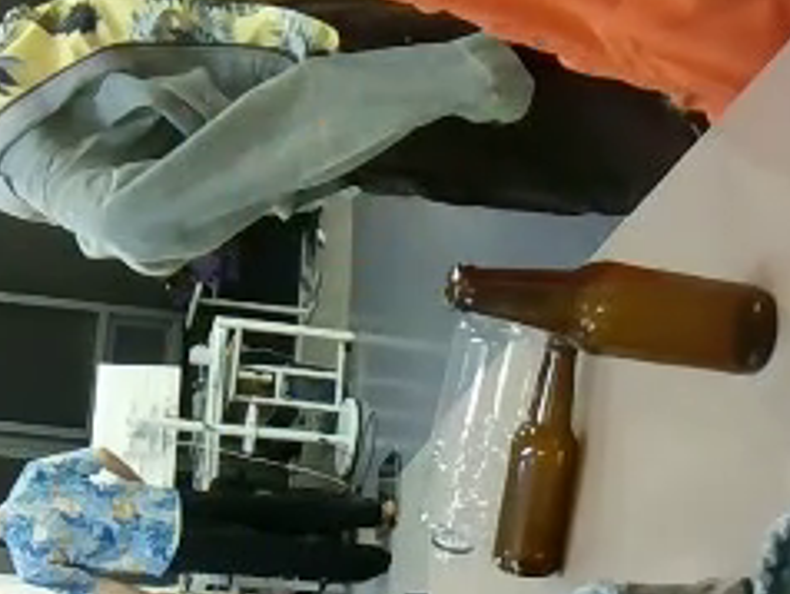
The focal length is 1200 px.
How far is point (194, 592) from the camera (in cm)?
456.6
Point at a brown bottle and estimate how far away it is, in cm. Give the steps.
Position in the image: (619, 310)
Opposite edges: (605, 352), (619, 263)
Size in pixels = sqrt((619 - 605)**2 + (352 - 263)**2) = 90 px
True size ~ 5.0 cm
Depth = focal length * true size / size in pixels = 1200 * 5.0 / 90 = 66.7 cm
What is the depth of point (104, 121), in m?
1.232
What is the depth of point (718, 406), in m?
0.736
